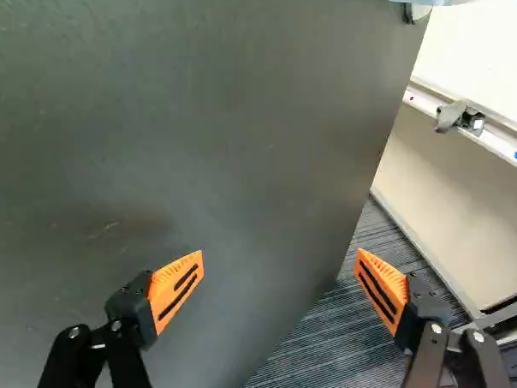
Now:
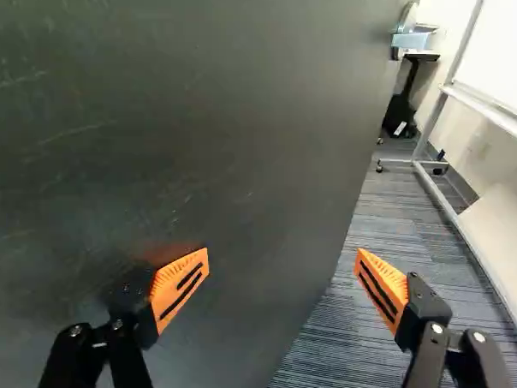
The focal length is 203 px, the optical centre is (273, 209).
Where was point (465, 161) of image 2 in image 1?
hidden
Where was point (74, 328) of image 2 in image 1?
on the gripper
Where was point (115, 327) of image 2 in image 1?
on the gripper
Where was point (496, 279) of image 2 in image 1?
[377, 192]
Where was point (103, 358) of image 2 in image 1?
on the gripper
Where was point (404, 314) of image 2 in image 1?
on the gripper
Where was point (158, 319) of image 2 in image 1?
on the gripper
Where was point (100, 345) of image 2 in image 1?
on the gripper
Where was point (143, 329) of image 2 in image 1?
on the gripper
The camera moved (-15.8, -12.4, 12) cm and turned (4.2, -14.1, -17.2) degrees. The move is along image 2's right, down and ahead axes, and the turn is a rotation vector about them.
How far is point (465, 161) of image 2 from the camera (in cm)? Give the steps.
Same point in image 1: hidden, so can't triangulate
Depth ≈ 150.3 cm
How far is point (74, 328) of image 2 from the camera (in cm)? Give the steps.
Same point in image 1: it moves with the camera, so can't triangulate
Depth ≈ 10.1 cm
